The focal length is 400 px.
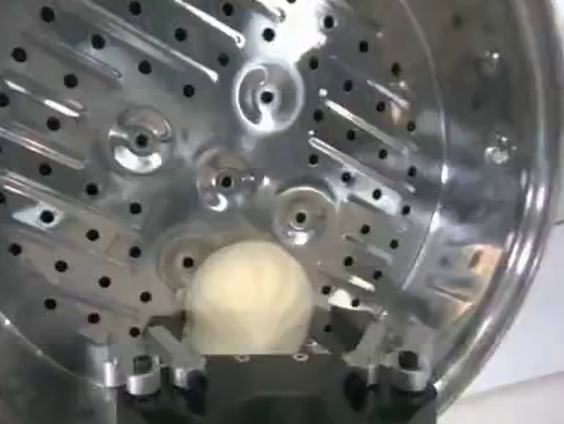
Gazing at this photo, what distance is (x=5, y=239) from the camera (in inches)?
7.68

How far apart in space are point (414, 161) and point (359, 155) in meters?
0.036

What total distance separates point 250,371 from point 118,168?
5.30 inches

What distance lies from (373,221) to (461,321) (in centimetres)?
7.4

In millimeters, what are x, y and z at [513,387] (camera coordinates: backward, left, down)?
(-524, -290, 222)

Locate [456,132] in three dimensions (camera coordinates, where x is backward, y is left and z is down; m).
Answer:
(-0.250, -0.103, -0.047)

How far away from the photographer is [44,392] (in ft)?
0.620

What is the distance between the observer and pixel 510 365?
523mm

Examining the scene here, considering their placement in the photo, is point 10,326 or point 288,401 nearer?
point 288,401

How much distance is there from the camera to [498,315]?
208mm

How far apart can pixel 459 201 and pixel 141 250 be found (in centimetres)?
19.1

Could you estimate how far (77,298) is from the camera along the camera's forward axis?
8.41 inches

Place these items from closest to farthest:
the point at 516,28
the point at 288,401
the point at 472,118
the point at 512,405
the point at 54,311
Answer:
the point at 288,401
the point at 516,28
the point at 54,311
the point at 472,118
the point at 512,405

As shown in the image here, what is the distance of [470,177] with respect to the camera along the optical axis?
244 millimetres

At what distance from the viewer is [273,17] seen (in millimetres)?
213

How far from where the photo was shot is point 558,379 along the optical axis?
1.778ft

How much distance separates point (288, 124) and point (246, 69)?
1.47 inches

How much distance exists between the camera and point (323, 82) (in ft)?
0.750

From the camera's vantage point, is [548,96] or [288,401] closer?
[288,401]

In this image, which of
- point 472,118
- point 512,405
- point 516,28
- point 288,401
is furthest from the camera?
point 512,405

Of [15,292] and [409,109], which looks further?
[409,109]

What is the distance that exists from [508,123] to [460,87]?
36 mm

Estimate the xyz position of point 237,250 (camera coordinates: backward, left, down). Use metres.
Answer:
(-0.209, 0.024, 0.020)
